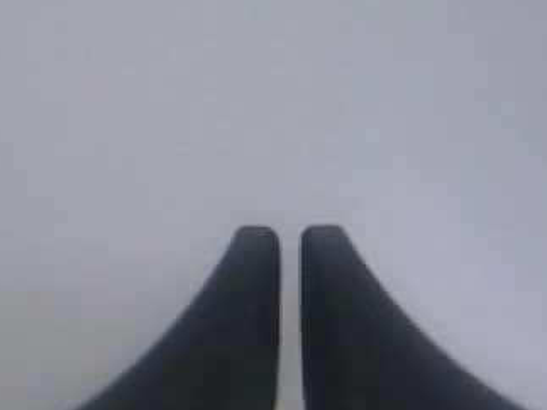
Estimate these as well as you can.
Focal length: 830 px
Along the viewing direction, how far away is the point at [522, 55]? 0.569 meters
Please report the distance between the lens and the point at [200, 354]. 0.082 meters
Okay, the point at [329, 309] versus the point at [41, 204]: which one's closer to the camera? the point at [329, 309]
